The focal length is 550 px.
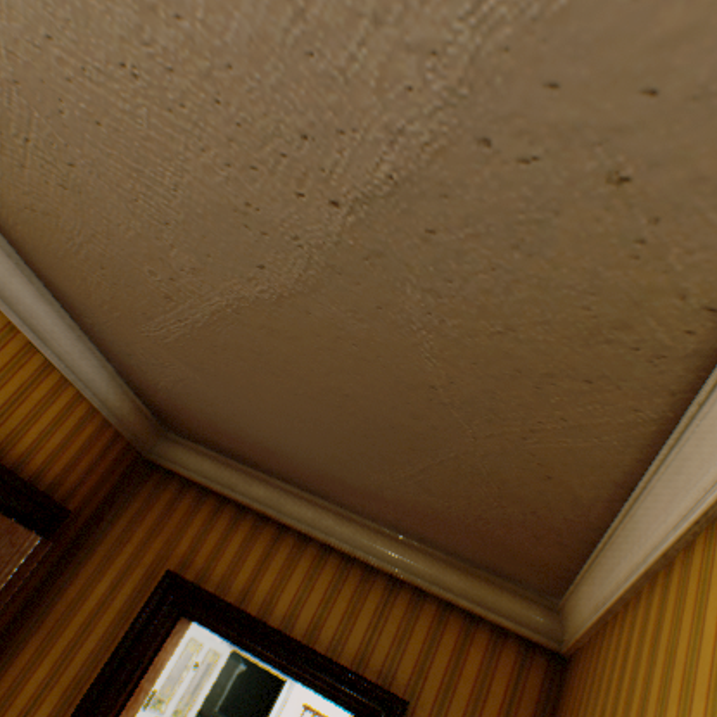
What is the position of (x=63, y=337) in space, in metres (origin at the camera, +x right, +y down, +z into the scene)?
(-1.62, -0.11, 3.07)

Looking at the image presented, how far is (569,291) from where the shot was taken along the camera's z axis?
125 cm

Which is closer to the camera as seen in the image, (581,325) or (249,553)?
(581,325)

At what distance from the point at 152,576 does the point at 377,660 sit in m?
1.53

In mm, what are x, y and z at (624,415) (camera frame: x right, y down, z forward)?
(730, 157, 1498)

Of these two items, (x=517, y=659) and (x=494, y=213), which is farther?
(x=517, y=659)

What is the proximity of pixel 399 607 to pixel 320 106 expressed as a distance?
2.90 metres

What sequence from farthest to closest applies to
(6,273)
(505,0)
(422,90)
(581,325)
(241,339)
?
(6,273) > (241,339) > (581,325) > (422,90) > (505,0)

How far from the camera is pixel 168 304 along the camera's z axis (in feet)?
7.60

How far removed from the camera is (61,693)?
3220mm

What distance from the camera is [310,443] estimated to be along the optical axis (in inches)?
111

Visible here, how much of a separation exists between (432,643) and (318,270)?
244cm

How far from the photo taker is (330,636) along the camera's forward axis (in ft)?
10.5

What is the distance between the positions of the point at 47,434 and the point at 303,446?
1529 mm

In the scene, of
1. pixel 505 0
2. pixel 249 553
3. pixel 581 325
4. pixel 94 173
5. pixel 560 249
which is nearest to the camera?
pixel 505 0

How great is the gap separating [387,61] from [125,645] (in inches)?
137

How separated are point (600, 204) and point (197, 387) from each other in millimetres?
2367

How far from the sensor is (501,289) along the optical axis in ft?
4.41

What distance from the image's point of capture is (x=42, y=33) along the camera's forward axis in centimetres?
141

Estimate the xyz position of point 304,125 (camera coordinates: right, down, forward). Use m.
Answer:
(-0.12, -0.52, 1.24)

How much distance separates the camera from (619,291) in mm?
1185

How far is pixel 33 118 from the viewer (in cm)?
172

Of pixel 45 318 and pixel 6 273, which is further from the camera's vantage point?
pixel 45 318
